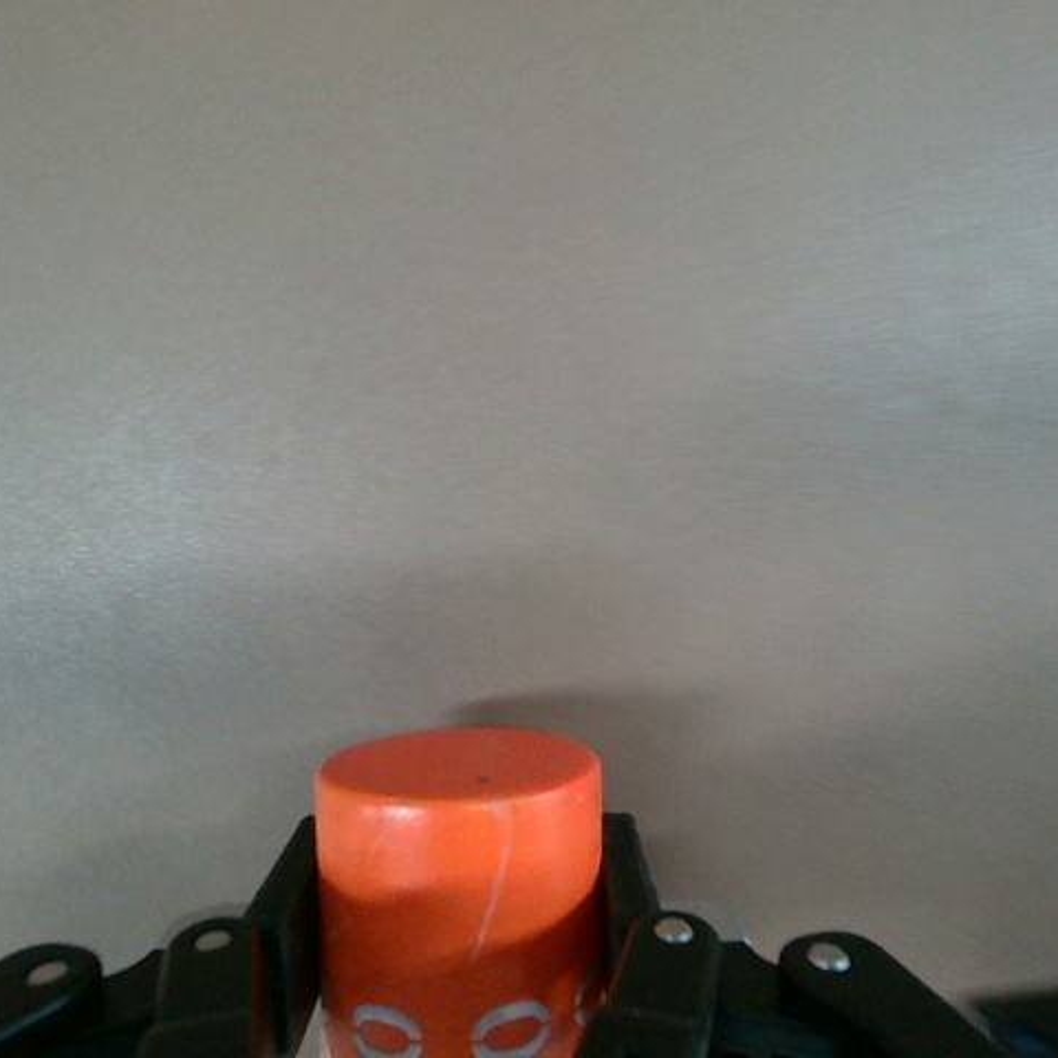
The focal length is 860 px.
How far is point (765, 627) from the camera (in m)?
0.164
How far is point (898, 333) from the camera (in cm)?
15.7
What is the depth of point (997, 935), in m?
0.164
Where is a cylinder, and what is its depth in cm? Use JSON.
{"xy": [461, 849], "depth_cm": 11.7}
